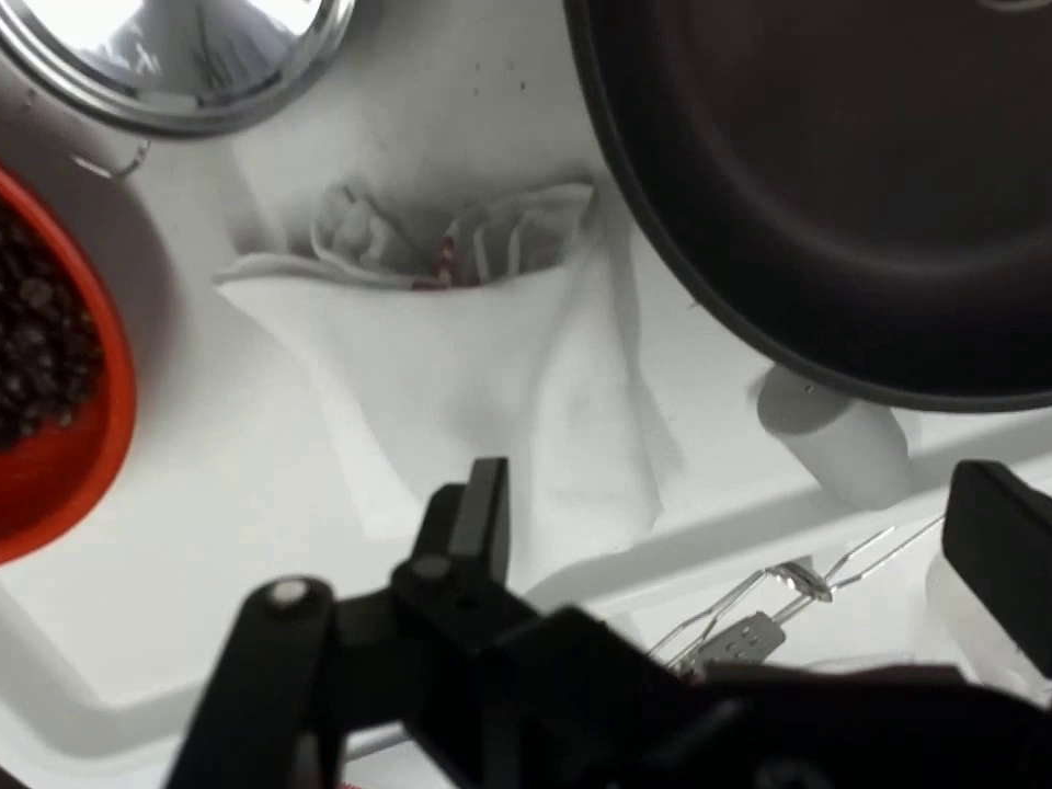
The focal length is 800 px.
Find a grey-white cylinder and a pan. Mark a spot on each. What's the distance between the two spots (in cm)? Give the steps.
Grey-white cylinder: at (842, 434), depth: about 29.8 cm
Pan: at (945, 182), depth: about 29.5 cm
Difference in the image plane: about 10.0 cm
Depth difference = 29.8 - 29.5 = 0.3 cm
Total distance = sqrt(difference in the image plane^2 + depth difference^2) = sqrt(10.0^2 + 0.3^2) = 10.0 cm
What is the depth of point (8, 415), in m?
0.278
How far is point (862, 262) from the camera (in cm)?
30.1
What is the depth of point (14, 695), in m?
0.344
